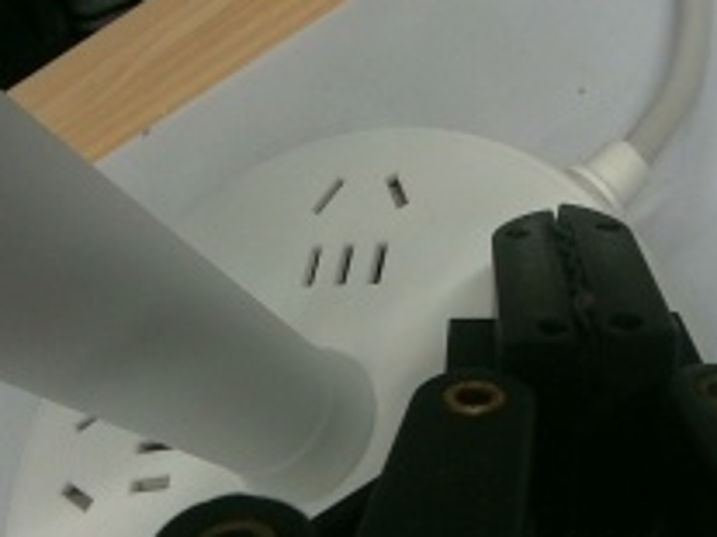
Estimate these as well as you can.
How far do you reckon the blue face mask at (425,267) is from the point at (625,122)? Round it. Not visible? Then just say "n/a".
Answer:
n/a
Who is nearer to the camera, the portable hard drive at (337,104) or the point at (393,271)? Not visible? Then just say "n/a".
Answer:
n/a
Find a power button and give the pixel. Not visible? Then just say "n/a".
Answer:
n/a
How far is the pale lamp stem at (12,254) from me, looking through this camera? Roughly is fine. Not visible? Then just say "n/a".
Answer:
~69mm.
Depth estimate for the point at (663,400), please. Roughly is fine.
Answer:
~69mm.
